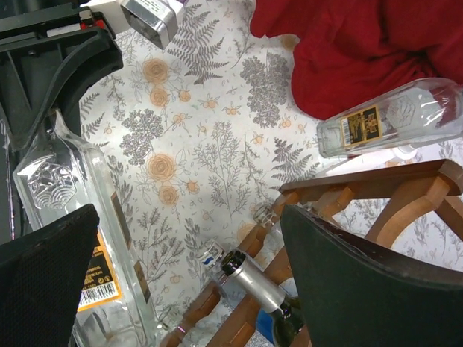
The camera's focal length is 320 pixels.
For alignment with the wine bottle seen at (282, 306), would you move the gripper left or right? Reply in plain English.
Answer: To center on the wine bottle seen at (282, 306), the arm must translate right.
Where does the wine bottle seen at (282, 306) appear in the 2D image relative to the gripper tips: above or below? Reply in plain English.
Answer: The wine bottle seen at (282, 306) appears below the gripper tips in the 2D image.
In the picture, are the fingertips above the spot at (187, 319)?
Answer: Yes.
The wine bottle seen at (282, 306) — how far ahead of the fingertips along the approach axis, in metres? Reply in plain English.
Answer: For the fingertips to be even with the wine bottle seen at (282, 306), the arm must advance 0.022 m.
